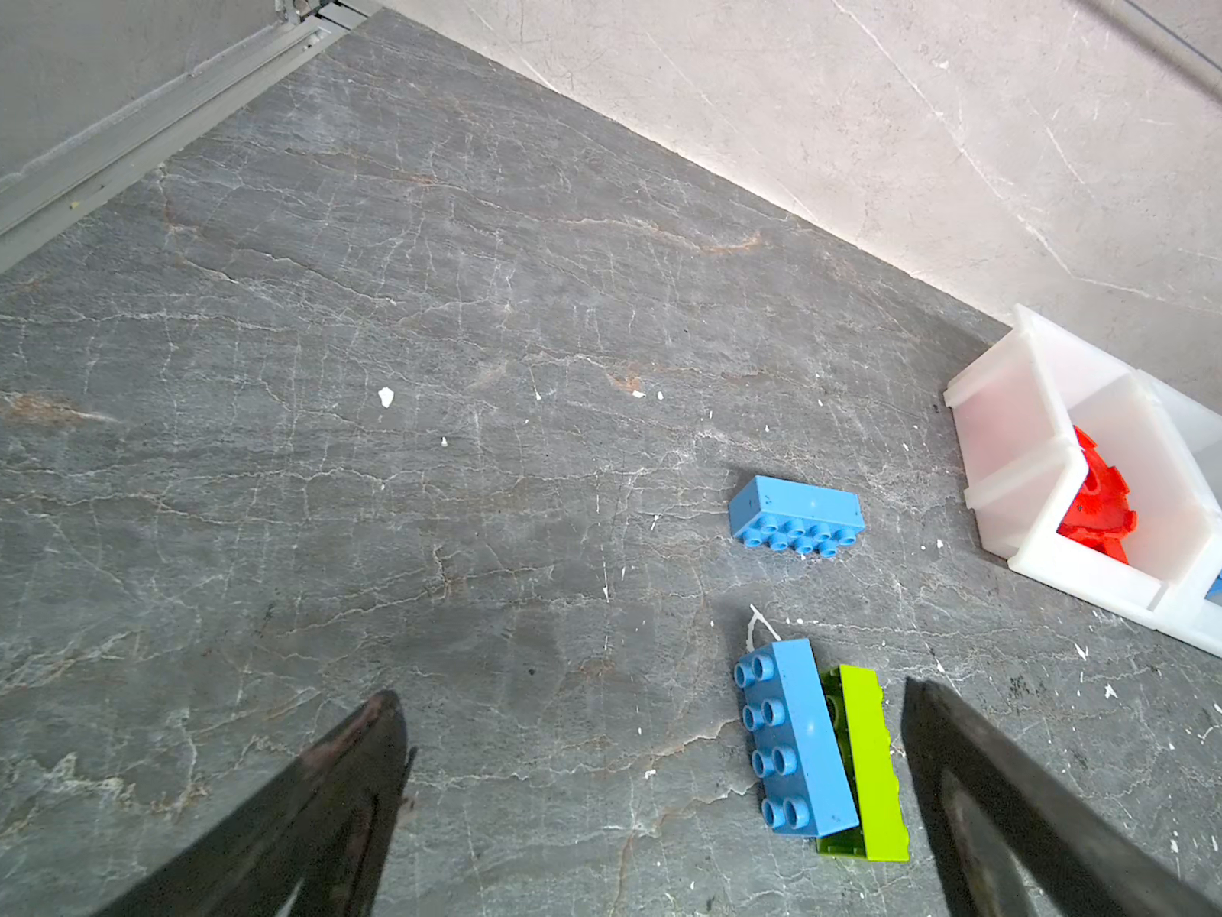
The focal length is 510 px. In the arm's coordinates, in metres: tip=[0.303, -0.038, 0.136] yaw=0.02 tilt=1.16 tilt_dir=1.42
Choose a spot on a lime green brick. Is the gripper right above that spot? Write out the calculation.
Lime green brick: at (874, 842)
Where the gripper would land: (537, 797)
Gap right in the image ≈ 0.121 m
Gap up in the image ≈ -0.013 m
Image right, in the arm's axes = (cos(yaw), sin(yaw)) = (cos(0.02), sin(0.02)) = (1.000, 0.020)
Image up, in the arm's axes = (-sin(yaw), cos(yaw)) = (-0.020, 1.000)
Move = gap right × image right + gap up × image up = 0.121 × (1.000, 0.020) + (-0.013) × (-0.020, 1.000) = (0.121, -0.011) m
Target = tip + move = (0.303, -0.038) + (0.121, -0.011) = (0.424, -0.049) m
Distance to move = √(0.121² + (-0.011)²) = 0.121 m
Lined up (within 0.02 m)? 0.121 ≥ 0.02, so no
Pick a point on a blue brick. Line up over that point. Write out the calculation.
Blue brick: at (809, 807)
Where the gripper would land: (537, 797)
Gap right in the image ≈ 0.095 m
Gap up in the image ≈ -0.004 m
Image right, in the arm's axes = (cos(yaw), sin(yaw)) = (cos(0.02), sin(0.02)) = (1.000, 0.020)
Image up, in the arm's axes = (-sin(yaw), cos(yaw)) = (-0.020, 1.000)
Move = gap right × image right + gap up × image up = 0.095 × (1.000, 0.020) + (-0.004) × (-0.020, 1.000) = (0.095, -0.002) m
Target = tip + move = (0.303, -0.038) + (0.095, -0.002) = (0.398, -0.040) m
Distance to move = √(0.095² + (-0.002)²) = 0.095 m
Lined up to begin with (within 0.02 m)? 0.095 ≥ 0.02, so no
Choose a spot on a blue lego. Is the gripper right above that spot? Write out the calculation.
Blue lego: at (783, 513)
Where the gripper would land: (537, 797)
Gap right in the image ≈ 0.099 m
Gap up in the image ≈ 0.109 m
Image right, in the arm's axes = (cos(yaw), sin(yaw)) = (cos(0.02), sin(0.02)) = (1.000, 0.020)
Image up, in the arm's axes = (-sin(yaw), cos(yaw)) = (-0.020, 1.000)
Move = gap right × image right + gap up × image up = 0.099 × (1.000, 0.020) + 0.109 × (-0.020, 1.000) = (0.097, 0.111) m
Target = tip + move = (0.303, -0.038) + (0.097, 0.111) = (0.400, 0.073) m
Distance to move = √(0.097² + 0.111²) = 0.147 m
Lined up (within 0.02 m)? 0.147 ≥ 0.02, so no
